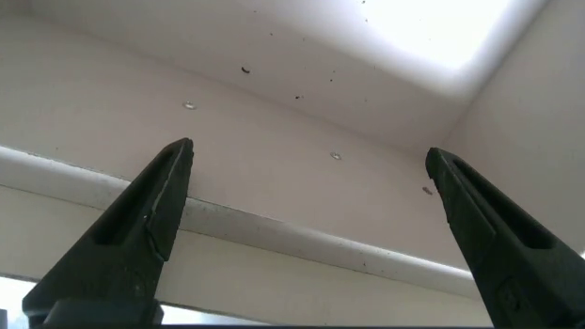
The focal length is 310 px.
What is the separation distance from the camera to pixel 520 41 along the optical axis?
218 millimetres

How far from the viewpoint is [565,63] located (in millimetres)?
182

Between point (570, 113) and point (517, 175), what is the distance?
0.141 ft

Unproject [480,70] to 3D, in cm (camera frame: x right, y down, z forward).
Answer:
(14.3, -7.2, 23.8)

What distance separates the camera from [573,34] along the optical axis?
0.183m

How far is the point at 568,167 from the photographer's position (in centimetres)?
16.6

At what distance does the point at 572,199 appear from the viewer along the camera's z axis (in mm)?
160

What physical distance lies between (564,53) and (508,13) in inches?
2.05

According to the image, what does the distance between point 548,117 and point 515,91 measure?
35 mm

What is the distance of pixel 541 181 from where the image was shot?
17.8 centimetres

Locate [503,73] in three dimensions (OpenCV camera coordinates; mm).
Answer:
(153, -66, 225)

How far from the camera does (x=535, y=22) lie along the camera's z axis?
0.210m

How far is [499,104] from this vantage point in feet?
0.726

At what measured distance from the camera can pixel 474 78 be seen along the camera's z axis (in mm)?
241

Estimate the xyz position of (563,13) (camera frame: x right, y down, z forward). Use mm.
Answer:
(167, -93, 192)
